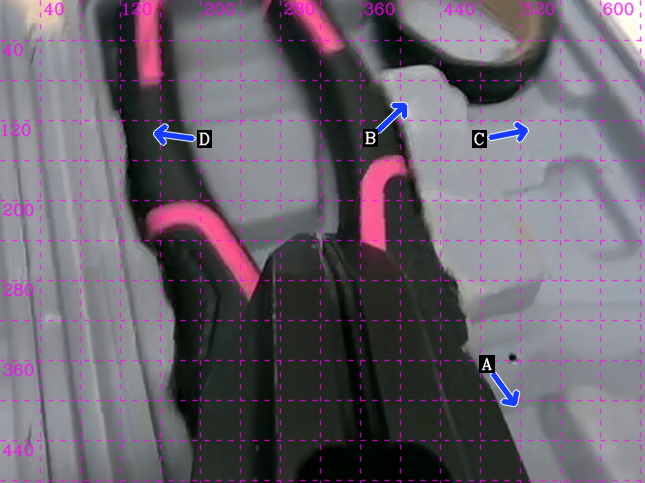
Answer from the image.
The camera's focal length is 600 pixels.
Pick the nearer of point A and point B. point A
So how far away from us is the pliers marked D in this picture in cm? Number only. 11.3
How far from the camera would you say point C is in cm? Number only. 13.1
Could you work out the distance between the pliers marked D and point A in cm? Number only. 8.0
